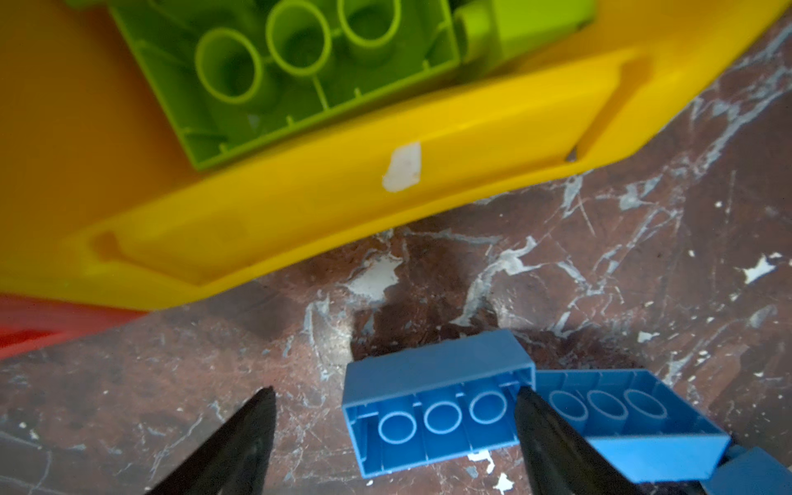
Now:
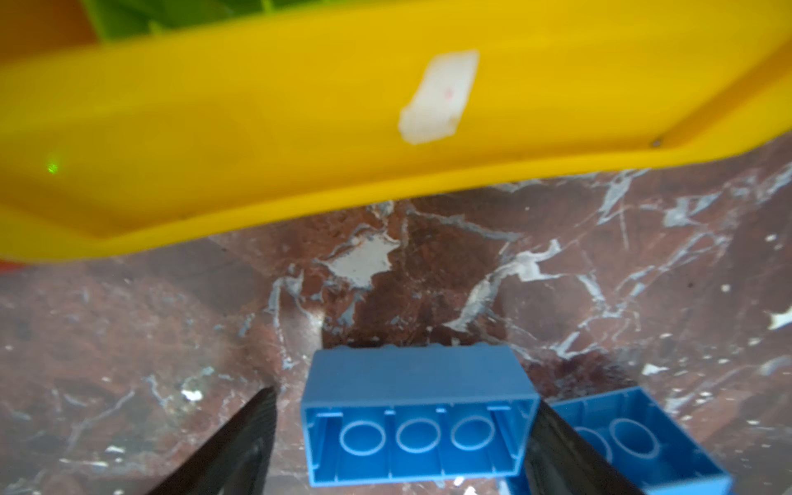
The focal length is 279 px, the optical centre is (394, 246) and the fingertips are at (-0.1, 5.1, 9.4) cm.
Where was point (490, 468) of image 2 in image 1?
[512, 436]
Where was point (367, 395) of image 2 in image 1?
[393, 388]
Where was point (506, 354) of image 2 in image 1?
[505, 335]
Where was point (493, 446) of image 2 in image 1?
[509, 416]
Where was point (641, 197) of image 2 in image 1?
[594, 190]
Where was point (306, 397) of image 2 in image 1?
[344, 402]
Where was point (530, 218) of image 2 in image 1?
[505, 223]
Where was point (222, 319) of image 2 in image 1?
[268, 344]
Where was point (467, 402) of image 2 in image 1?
[475, 379]
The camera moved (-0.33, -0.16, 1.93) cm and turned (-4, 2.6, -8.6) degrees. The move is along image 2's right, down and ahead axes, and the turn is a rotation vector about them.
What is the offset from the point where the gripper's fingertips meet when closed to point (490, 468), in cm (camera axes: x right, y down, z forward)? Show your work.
Same point in image 1: (512, 436)
Lens distortion: small
With the camera's turn undone = (512, 436) rotated by (4, -2.6, 8.6) degrees = (466, 420)
Parallax in y = 420 - 468 = -48 px
Pixels from centre = 420 - 246 = 174 px
Depth = (focal length * move down - pixels from centre * move ahead) / parallax = (279 * (-0.16) - 174 * 1.93) / (-48) = (-44.64 - 335.82) / (-48) = -380.46 / (-48) = 7.9 cm
Right of the camera: about 2.8 cm
Down from the camera: about 5.9 cm
From the fingertips = (right, down, depth) - fingertips = (2.8, 5.9, 7.9) - (-0.1, 5.1, 9.4) = (2.9, 0.8, -1.5) cm
Between the fingers? maybe
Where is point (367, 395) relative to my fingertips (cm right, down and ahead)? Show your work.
Same point in image 1: (393, 388)
Lens distortion: small
With the camera's turn undone = (393, 388) rotated by (4, -2.6, 8.6) degrees = (361, 362)
Parallax in y = 362 - 395 = -33 px
Pixels from centre = 362 - 246 = 116 px
Depth = (focal length * move down - pixels from centre * move ahead) / parallax = (279 * (-0.16) - 116 * 1.93) / (-33) = (-44.64 - 223.88) / (-33) = -268.52 / (-33) = 8.1 cm
Right of the camera: about -0.8 cm
Down from the camera: about 4.1 cm
From the fingertips = (right, down, depth) - fingertips = (-0.8, 4.1, 8.1) - (-0.1, 5.1, 9.4) = (-0.7, -1.0, -1.3) cm
Between the fingers? maybe
